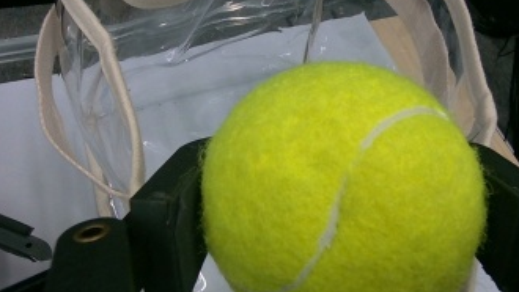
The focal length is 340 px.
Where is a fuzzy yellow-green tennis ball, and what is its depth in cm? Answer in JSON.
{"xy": [343, 182], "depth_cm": 6.0}
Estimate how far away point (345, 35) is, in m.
0.44
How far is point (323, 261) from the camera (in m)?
0.06
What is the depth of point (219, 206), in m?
0.07
